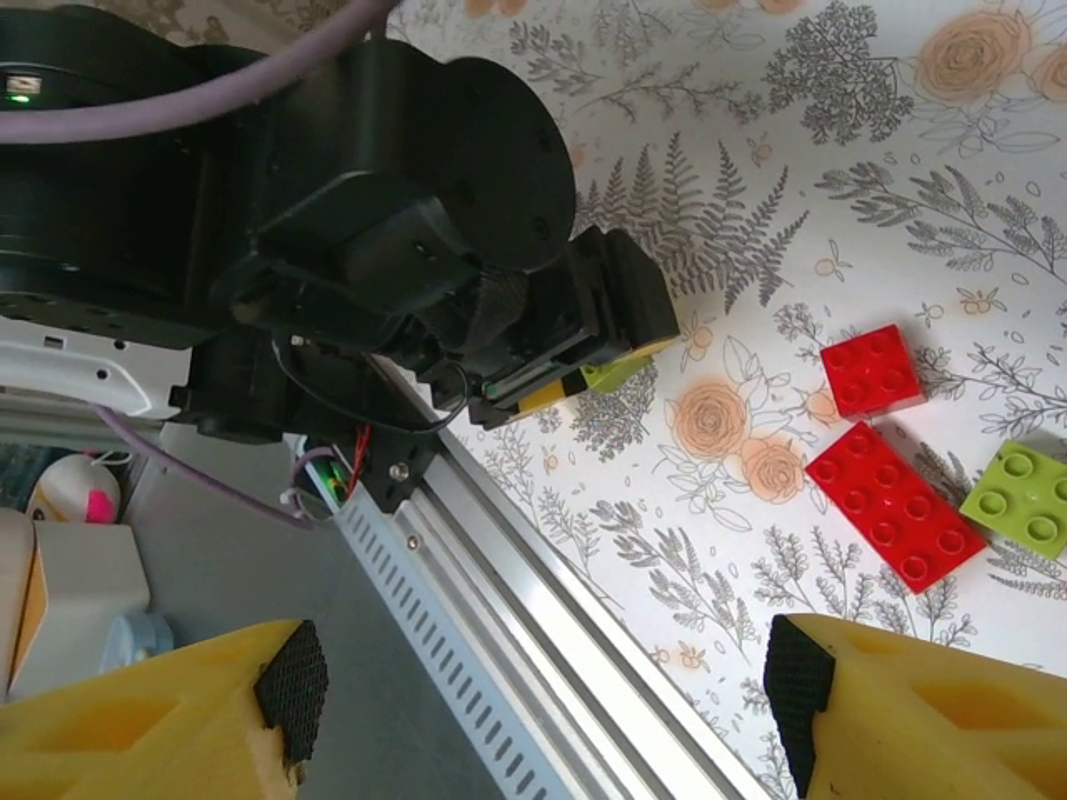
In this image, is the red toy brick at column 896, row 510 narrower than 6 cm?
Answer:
Yes
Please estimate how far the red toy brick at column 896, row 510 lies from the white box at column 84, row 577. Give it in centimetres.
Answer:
approx 75.7 cm
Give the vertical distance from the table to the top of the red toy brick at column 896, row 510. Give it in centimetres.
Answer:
It reaches 2.4 cm.
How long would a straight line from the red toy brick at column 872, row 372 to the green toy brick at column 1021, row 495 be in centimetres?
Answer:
~6.8 cm
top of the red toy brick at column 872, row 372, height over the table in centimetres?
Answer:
Its top is 2.3 cm up.
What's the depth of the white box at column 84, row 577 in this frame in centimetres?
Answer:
Roughly 67.2 cm.
